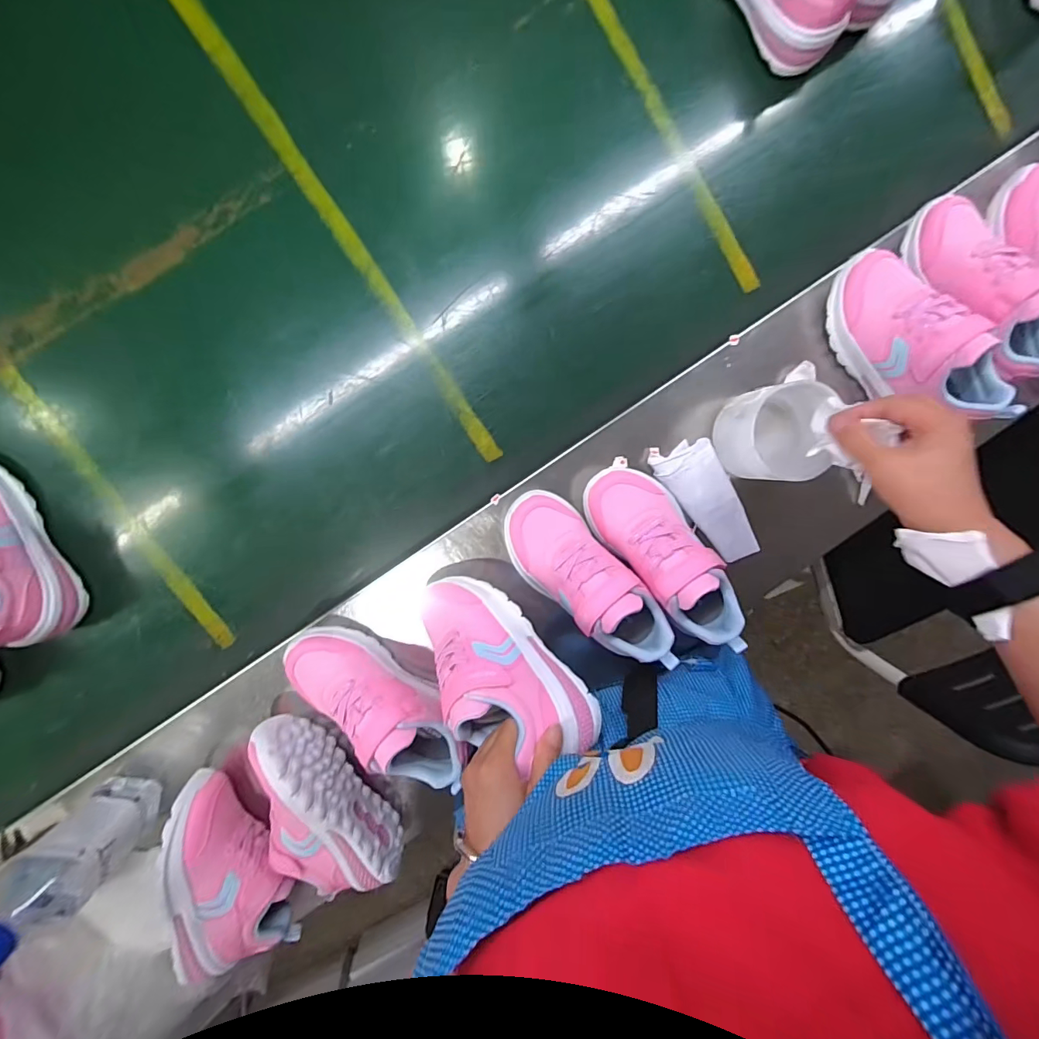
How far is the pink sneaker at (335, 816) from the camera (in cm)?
45.3
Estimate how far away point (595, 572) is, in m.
0.417
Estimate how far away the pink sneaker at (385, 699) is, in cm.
43.8
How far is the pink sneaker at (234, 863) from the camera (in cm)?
44.8
